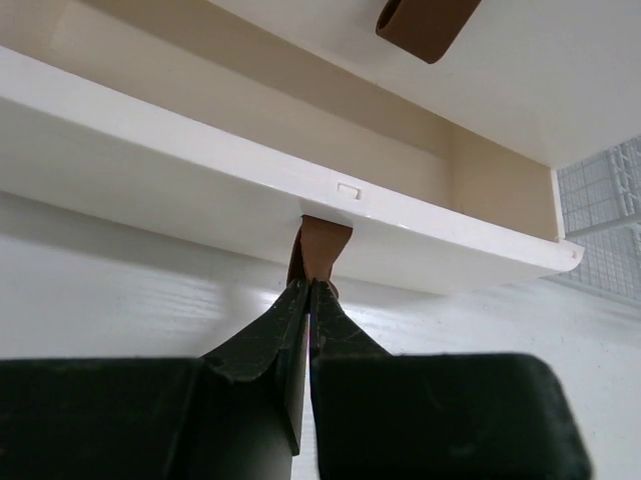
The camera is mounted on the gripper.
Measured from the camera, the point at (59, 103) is 10.1 cm away.
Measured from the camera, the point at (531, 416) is 3.0 cm away.
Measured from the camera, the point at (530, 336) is 27.7 cm away.
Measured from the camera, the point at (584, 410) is 28.2 cm away.
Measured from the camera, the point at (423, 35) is 11.4 cm away.
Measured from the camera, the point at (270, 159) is 12.3 cm away.
